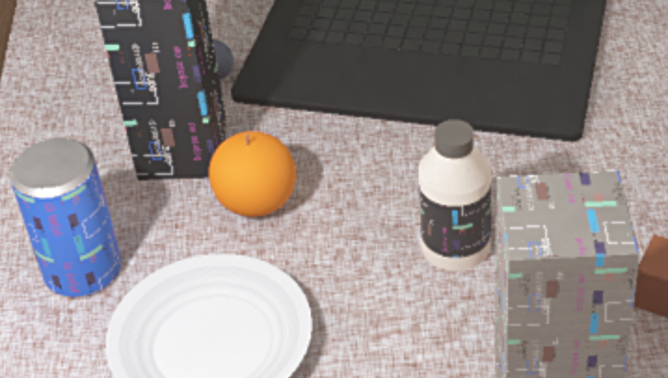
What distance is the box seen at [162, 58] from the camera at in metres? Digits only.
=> 1.055
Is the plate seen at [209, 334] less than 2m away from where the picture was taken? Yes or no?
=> yes
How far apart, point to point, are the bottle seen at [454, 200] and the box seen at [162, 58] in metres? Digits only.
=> 0.266
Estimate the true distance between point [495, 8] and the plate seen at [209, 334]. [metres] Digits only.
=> 0.467
